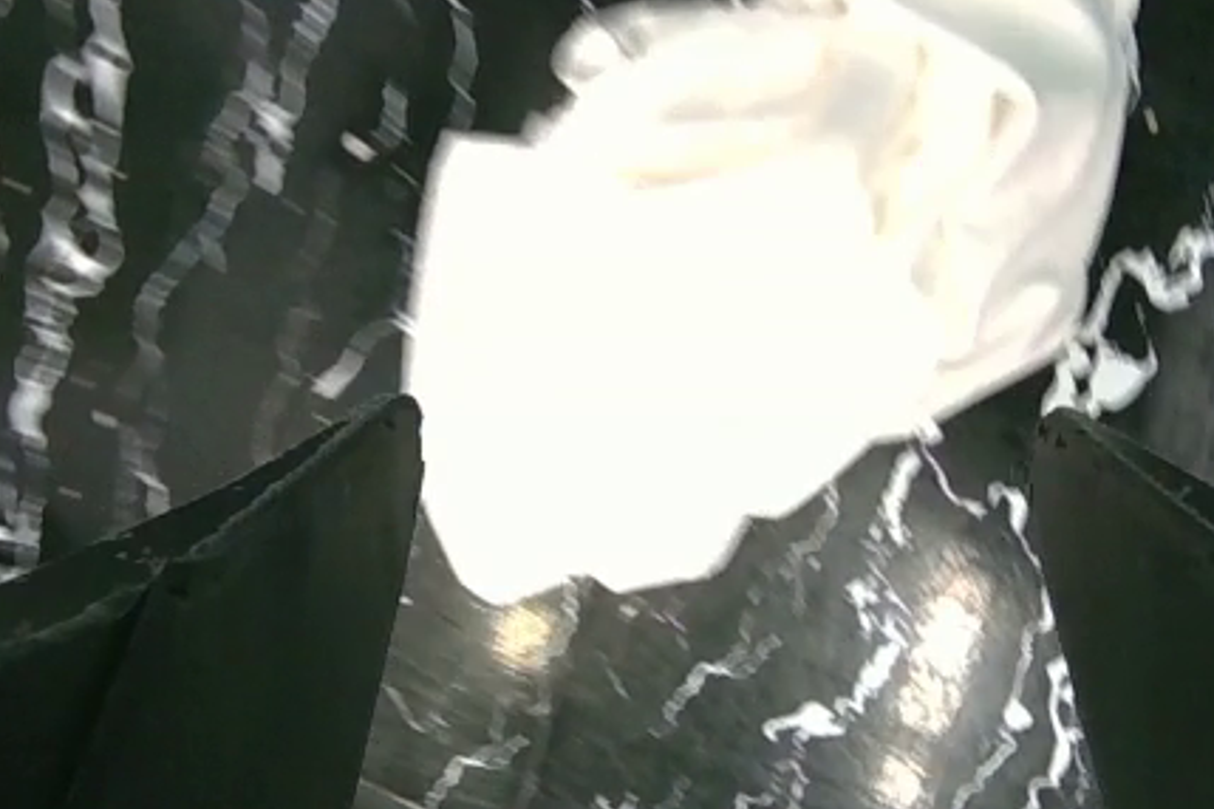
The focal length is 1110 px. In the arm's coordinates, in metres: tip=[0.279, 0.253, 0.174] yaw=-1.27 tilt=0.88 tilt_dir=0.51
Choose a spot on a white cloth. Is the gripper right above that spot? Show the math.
White cloth: pixel (805, 216)
Going straight down, the gripper lands at: (851, 364)
Gap right in the picture: about -0.008 m
Gap up in the picture: about 0.035 m
Picture right, in the arm's axes = (cos(yaw), sin(yaw)) = (cos(-1.27), sin(-1.27)) = (0.296, -0.955)
Picture up, in the arm's axes = (-sin(yaw), cos(yaw)) = (0.955, 0.296)
Move = gap right * picture right + gap up * picture up = -0.008 * (0.296, -0.955) + 0.035 * (0.955, 0.296) = (0.031, 0.018) m
New position = tip + move = (0.279, 0.253) + (0.031, 0.018) = (0.310, 0.271) m
Length of the move = sqrt(0.031^2 + 0.018^2) = 0.036 m
Lined up (within 0.02 m)? 0.036 >= 0.02, so no
